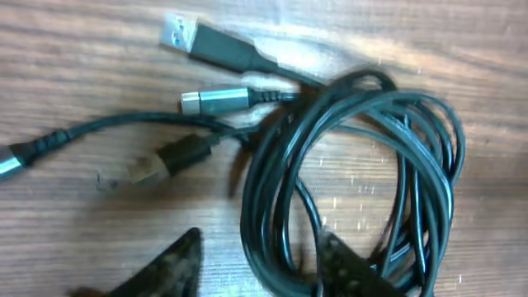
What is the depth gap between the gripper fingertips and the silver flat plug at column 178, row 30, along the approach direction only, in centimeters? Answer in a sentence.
The approach-axis offset between the TCP and the silver flat plug at column 178, row 30 is 4.7cm.

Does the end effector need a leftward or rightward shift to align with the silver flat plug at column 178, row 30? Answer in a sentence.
Relative to the end effector, the silver flat plug at column 178, row 30 falls on the left.

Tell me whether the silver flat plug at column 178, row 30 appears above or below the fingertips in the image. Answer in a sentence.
In the image, the silver flat plug at column 178, row 30 is above the fingertips.

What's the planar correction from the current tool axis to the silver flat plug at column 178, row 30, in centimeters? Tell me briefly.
You'd move 3.4cm left and 6.8cm up.

